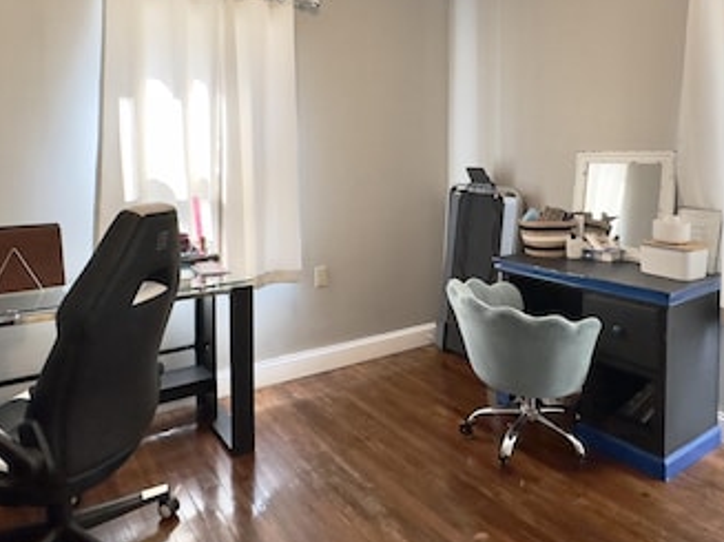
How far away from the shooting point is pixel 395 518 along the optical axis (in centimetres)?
216

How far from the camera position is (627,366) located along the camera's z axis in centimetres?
235

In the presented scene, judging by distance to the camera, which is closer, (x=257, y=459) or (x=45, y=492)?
(x=45, y=492)

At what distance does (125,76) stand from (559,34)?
86.5 inches

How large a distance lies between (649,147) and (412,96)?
150 centimetres

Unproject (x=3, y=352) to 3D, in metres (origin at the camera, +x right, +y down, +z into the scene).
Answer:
(-1.51, 0.32, 2.67)

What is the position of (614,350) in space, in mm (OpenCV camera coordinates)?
(1050, 312, 2385)

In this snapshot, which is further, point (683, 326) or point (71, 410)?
point (683, 326)

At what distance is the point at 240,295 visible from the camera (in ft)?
8.37

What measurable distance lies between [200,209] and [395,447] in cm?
142

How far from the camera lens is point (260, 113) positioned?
2912mm

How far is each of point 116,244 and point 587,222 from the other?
214cm

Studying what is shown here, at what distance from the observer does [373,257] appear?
3588mm

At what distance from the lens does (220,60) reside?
275 cm

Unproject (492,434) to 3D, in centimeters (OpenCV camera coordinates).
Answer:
(60, 71, 270)

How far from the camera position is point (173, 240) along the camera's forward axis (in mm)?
1700

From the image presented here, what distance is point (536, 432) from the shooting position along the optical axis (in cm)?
272

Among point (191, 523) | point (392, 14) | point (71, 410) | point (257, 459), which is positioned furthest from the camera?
point (392, 14)

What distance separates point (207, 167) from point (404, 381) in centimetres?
157

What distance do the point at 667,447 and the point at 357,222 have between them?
1.97 metres

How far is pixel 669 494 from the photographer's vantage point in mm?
2213

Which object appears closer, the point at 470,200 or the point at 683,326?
the point at 683,326

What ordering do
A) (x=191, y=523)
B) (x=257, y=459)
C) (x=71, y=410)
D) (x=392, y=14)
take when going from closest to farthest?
(x=71, y=410)
(x=191, y=523)
(x=257, y=459)
(x=392, y=14)
